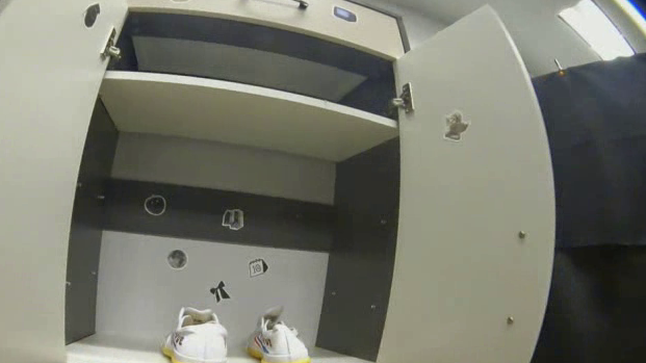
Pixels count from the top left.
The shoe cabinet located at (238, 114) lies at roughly 21 inches from the camera.
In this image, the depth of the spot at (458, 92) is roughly 16 inches.
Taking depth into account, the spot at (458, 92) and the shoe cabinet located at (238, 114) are 13 inches apart.
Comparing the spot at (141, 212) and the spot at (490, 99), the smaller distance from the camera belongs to the spot at (490, 99).
